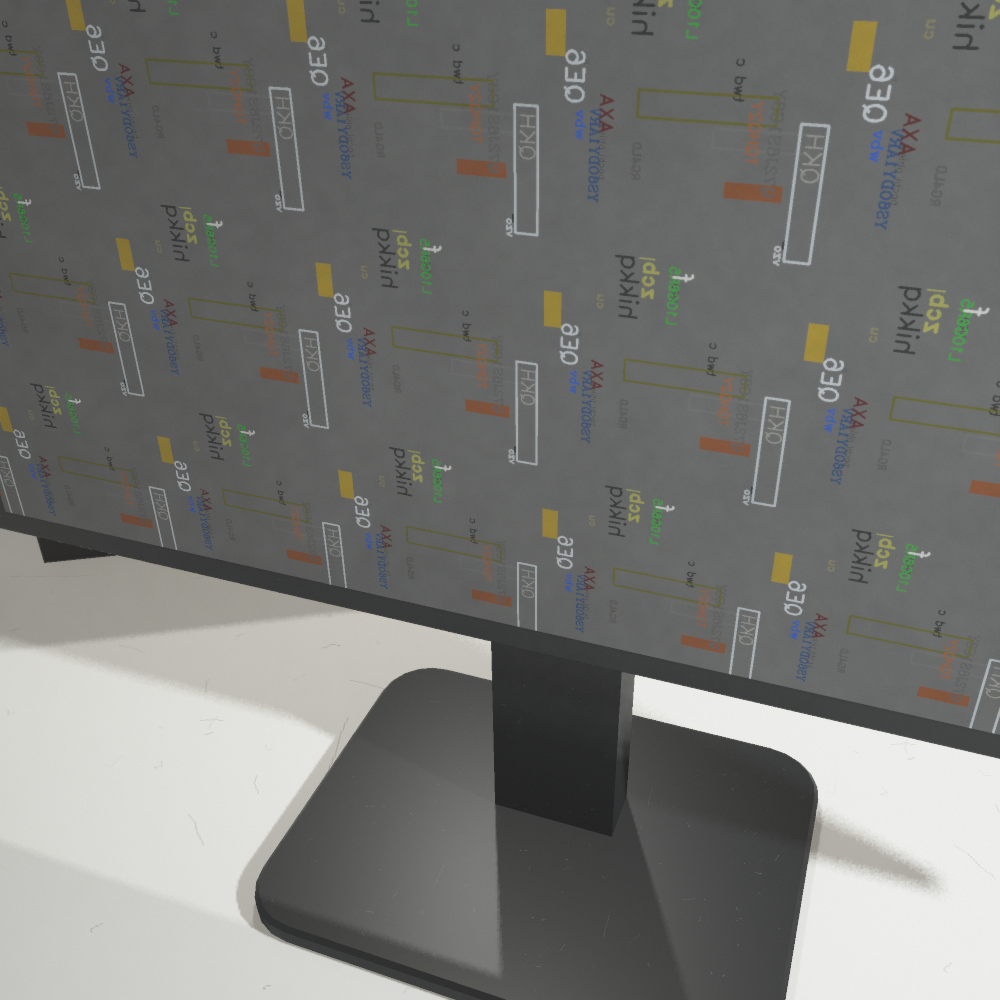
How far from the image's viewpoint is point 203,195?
1.209 feet

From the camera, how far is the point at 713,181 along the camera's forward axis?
305mm

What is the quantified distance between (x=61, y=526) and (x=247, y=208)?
198 mm

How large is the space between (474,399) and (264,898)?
23.4 cm

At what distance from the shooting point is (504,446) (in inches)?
14.85

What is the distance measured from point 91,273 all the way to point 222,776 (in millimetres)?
249

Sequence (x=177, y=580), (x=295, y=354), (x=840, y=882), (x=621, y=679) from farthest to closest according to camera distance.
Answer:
(x=177, y=580)
(x=840, y=882)
(x=621, y=679)
(x=295, y=354)

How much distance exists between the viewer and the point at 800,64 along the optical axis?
28.2cm

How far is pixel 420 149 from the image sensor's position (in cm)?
33.2

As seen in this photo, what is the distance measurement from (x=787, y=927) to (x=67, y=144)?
1.323 feet

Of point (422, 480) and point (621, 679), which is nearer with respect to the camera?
point (422, 480)

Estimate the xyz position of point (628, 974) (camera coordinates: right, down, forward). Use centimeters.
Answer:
(5.0, 18.4, 41.9)

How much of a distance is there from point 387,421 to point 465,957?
0.213 m

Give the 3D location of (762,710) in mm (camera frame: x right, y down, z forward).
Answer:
(135, 108, 555)

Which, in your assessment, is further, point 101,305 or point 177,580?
point 177,580

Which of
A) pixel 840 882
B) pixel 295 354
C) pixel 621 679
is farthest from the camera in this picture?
pixel 840 882

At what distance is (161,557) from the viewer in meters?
0.472

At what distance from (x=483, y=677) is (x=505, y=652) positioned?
14.3 centimetres

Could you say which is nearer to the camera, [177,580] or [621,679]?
[621,679]

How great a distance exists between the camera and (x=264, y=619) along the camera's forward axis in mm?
624

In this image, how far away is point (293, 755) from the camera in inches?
20.99

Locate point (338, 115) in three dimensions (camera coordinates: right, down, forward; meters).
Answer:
(-0.050, -0.119, 0.336)

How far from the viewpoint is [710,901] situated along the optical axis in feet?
1.464
